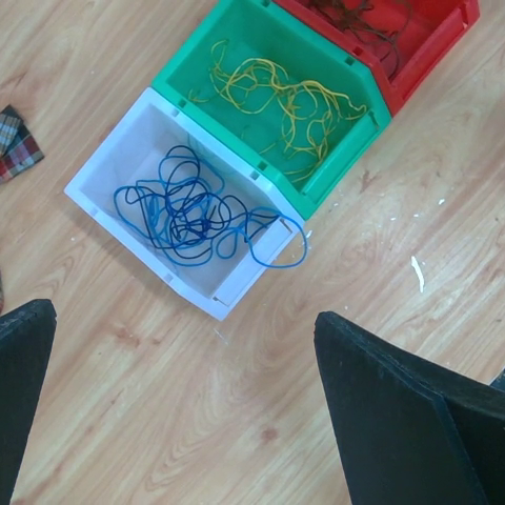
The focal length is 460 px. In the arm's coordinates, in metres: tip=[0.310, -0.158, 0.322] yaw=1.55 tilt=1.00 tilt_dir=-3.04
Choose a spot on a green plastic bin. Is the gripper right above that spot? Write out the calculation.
Green plastic bin: at (261, 32)
Spot straight below the gripper: (242, 311)
Offset right in the image ≈ 0.021 m
Offset up in the image ≈ 0.253 m
Image right, in the arm's axes = (cos(yaw), sin(yaw)) = (cos(1.55), sin(1.55)) = (0.021, 1.000)
Image up, in the arm's axes = (-sin(yaw), cos(yaw)) = (-1.000, 0.021)
Move = offset right · image right + offset up · image up = 0.021 · (0.021, 1.000) + 0.253 · (-1.000, 0.021) = (-0.253, 0.026) m
New position = tip + move = (0.310, -0.158) + (-0.253, 0.026) = (0.057, -0.132) m
Length of the move = √((-0.253)² + 0.026²) = 0.254 m
Lined up (within 0.02 m)? 0.254 ≥ 0.02, so no
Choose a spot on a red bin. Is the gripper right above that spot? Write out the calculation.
Red bin: at (413, 31)
Spot straight below the gripper: (242, 311)
Offset right in the image ≈ 0.166 m
Offset up in the image ≈ 0.273 m
Image right, in the arm's axes = (cos(yaw), sin(yaw)) = (cos(1.55), sin(1.55)) = (0.021, 1.000)
Image up, in the arm's axes = (-sin(yaw), cos(yaw)) = (-1.000, 0.021)
Move = offset right · image right + offset up · image up = 0.166 · (0.021, 1.000) + 0.273 · (-1.000, 0.021) = (-0.270, 0.172) m
New position = tip + move = (0.310, -0.158) + (-0.270, 0.172) = (0.040, 0.014) m
Length of the move = √((-0.270)² + 0.172²) = 0.320 m
Lined up (within 0.02 m)? 0.320 ≥ 0.02, so no
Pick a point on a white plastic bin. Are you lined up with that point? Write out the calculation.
White plastic bin: at (153, 128)
Spot straight below the gripper: (242, 311)
Offset right in the image ≈ -0.082 m
Offset up in the image ≈ 0.170 m
Image right, in the arm's axes = (cos(yaw), sin(yaw)) = (cos(1.55), sin(1.55)) = (0.021, 1.000)
Image up, in the arm's axes = (-sin(yaw), cos(yaw)) = (-1.000, 0.021)
Move = offset right · image right + offset up · image up = -0.082 · (0.021, 1.000) + 0.170 · (-1.000, 0.021) = (-0.172, -0.078) m
New position = tip + move = (0.310, -0.158) + (-0.172, -0.078) = (0.138, -0.236) m
Length of the move = √((-0.172)² + (-0.078)²) = 0.189 m
Lined up (within 0.02 m)? 0.189 ≥ 0.02, so no
